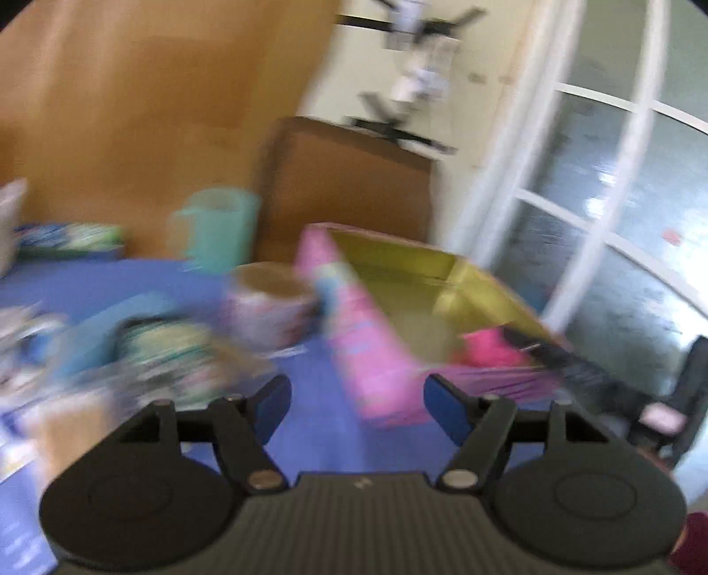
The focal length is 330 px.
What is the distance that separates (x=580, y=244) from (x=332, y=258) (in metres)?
0.463

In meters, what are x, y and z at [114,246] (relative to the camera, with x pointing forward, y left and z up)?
(0.338, 0.325, 0.077)

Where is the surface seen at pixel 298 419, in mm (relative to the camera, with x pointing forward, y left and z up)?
(240, 50, -87)

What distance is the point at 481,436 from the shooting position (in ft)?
0.242

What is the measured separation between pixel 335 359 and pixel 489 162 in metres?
0.558

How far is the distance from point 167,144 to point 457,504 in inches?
19.11

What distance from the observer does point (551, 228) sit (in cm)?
56.5

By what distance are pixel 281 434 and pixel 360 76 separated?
1.627 feet

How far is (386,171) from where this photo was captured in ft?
1.681

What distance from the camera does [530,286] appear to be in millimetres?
605

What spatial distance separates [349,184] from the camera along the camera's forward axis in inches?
19.43

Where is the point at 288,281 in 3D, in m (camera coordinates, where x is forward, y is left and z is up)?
(0.329, 0.076, 0.024)

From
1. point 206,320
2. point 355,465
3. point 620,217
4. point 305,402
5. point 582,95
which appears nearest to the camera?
point 355,465

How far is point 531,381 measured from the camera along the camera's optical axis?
0.305 m

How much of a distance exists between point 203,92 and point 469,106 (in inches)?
18.93

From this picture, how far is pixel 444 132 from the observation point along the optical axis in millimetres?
557

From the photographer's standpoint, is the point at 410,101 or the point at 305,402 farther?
the point at 410,101

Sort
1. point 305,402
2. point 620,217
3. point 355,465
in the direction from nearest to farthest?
point 355,465 → point 305,402 → point 620,217

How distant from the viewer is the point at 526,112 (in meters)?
0.558

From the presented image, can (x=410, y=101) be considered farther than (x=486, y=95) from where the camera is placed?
No

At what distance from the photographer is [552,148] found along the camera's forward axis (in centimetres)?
54.9

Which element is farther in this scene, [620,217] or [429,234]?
[429,234]

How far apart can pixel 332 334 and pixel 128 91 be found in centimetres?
41.5
